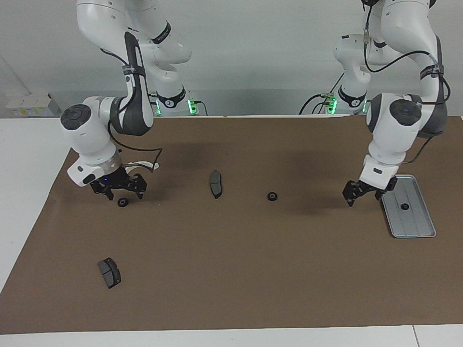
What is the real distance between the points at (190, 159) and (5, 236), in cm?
60.6
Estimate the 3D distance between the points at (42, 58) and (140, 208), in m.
1.322
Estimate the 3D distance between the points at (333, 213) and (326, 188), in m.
0.101
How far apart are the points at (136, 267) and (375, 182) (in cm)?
70.8
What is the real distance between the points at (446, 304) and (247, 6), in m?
1.503
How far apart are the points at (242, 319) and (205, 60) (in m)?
1.430
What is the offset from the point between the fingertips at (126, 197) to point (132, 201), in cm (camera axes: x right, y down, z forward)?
-0.3, 1.9, 5.0
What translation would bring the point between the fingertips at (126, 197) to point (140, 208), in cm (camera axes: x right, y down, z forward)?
2.7, 4.1, 3.7
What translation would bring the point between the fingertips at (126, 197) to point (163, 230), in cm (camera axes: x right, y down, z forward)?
12.1, 10.4, -0.8
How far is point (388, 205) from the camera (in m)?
0.994
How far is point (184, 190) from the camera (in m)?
1.025
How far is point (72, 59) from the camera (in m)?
1.675
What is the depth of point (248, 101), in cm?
199.8
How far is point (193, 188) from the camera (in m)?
1.032
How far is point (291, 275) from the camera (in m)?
0.861
